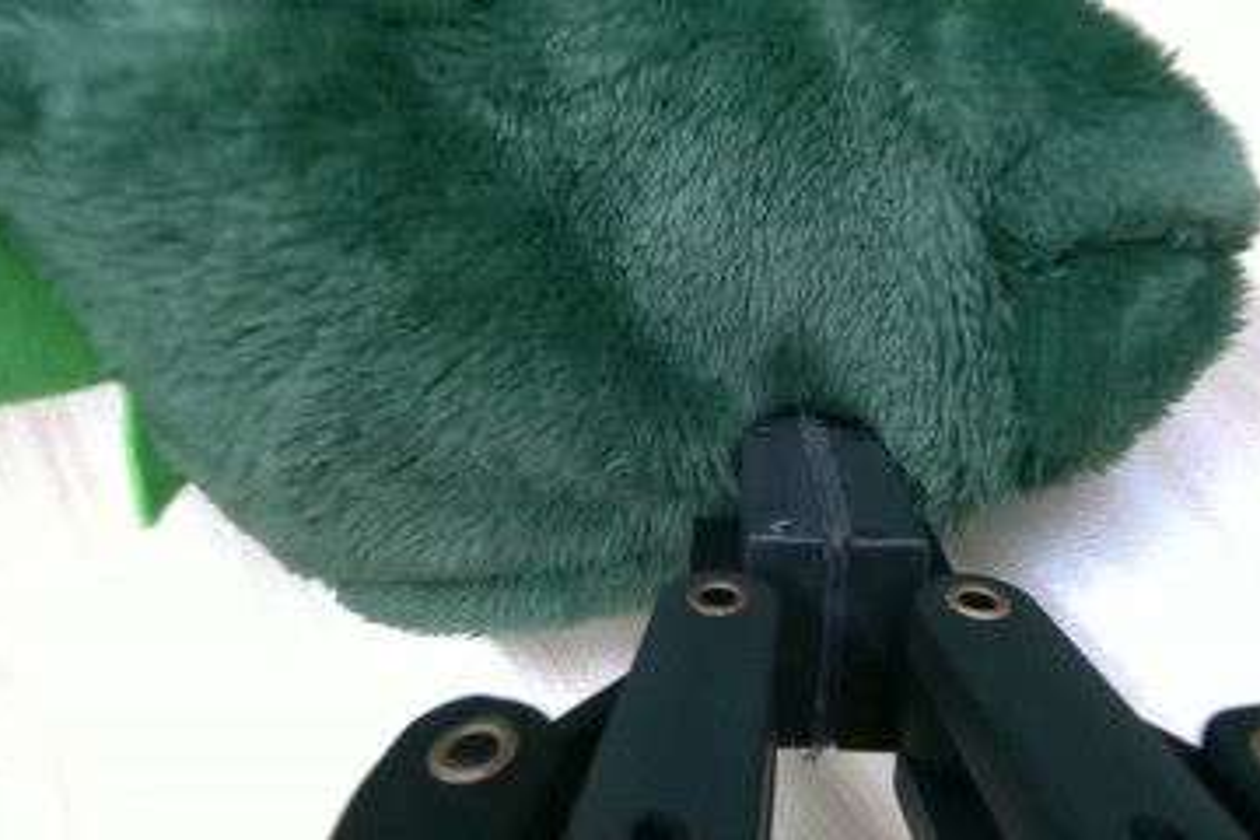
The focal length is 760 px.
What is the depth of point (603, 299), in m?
0.09
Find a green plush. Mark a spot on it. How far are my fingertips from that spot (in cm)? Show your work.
Where the fingertips would meet: pixel (787, 464), depth: about 11.2 cm
Green plush: pixel (456, 246), depth: about 9.3 cm
Forward = object depth - fingertip depth = 9.3 - 11.2 = -1.9 cm
Right of the fingertips: about -4.2 cm
Down from the fingertips: about -2.8 cm
Straight-line distance = sqrt(forward^2 + right^2 + down^2) = sqrt((-1.9)^2 + (-4.2)^2 + (-2.8)^2) = 5.4 cm
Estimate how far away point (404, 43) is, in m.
0.09
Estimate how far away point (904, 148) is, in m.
0.08
